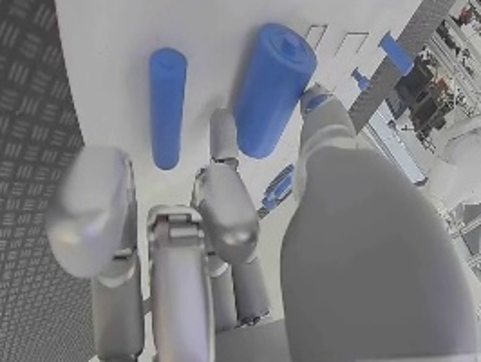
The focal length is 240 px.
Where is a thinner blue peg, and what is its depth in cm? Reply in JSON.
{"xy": [169, 107], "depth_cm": 8.7}
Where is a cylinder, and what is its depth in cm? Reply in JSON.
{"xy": [272, 91], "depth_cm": 11.6}
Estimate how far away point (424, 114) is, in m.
1.585
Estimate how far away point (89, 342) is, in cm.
25.8
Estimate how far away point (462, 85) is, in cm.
105.0
